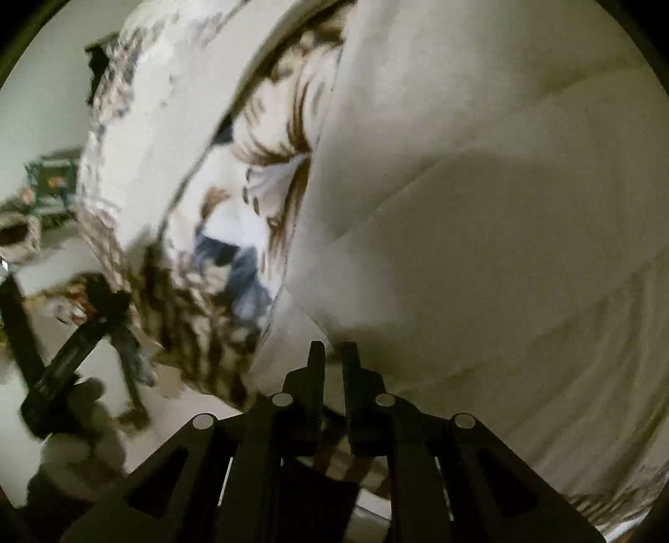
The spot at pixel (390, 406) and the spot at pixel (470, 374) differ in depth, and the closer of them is the spot at pixel (390, 406).
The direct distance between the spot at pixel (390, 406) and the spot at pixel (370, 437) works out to 1.1 cm.
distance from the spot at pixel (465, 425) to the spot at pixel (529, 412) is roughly 5.6 cm
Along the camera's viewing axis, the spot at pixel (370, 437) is 6.4 cm out.
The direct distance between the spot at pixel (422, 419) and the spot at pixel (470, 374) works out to 3.9 cm.
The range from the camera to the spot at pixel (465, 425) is 5.9 cm.
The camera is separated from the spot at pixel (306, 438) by 6.4 cm.
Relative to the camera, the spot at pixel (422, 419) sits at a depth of 6.5 cm.
